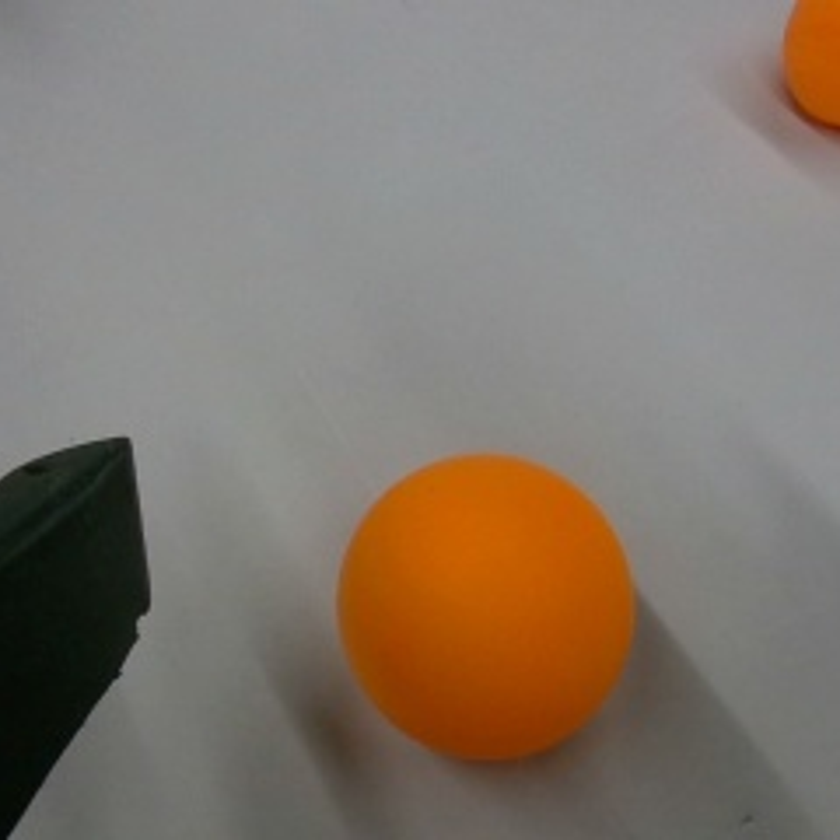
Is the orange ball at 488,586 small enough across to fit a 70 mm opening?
yes

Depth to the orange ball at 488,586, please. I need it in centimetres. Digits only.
8.7

